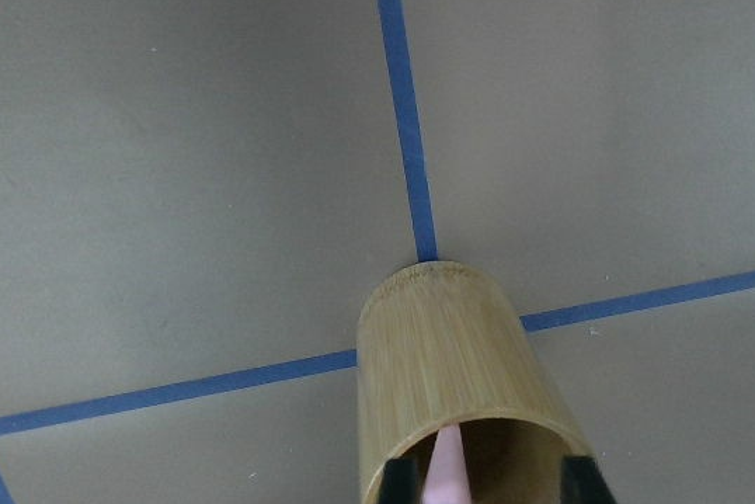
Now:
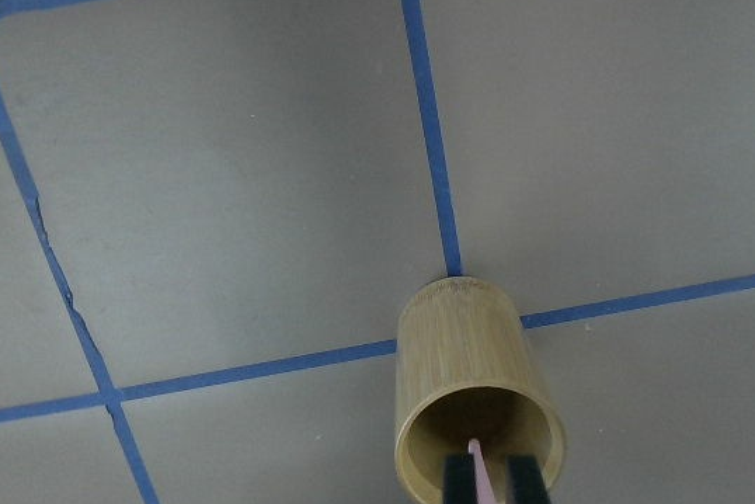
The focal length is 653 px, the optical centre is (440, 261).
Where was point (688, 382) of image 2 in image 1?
[709, 394]
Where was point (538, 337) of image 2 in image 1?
[537, 344]
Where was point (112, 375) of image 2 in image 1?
out of view
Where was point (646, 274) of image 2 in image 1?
[666, 264]
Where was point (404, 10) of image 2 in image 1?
out of view
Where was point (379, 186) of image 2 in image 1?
[330, 149]
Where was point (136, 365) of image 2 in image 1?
[4, 391]
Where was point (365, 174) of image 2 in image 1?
[311, 133]
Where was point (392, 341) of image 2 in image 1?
[350, 352]
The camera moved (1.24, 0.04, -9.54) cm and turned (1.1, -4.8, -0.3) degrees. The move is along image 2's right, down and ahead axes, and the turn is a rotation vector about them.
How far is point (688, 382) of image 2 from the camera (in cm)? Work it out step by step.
Match in image 1: (709, 394)
Lens distortion: small
Corrected for the turn = (709, 394) rotated by (-1.1, 4.8, 0.3) degrees = (776, 414)
Parallax in x = 776 − 688 = 88 px
Pixels from centre = 776 − 440 = 336 px
Depth = (focal length × move right − pixels from centre × move ahead) / parallax = (653 × 1.24 − 336 × (-9.54)) / 88 = (809.72 − (-3205.44)) / 88 = 4015.16 / 88 = 45.6 cm
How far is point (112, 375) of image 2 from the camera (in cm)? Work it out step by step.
Match in image 1: out of view, so can't triangulate
Depth by eye ≈ 43.3 cm
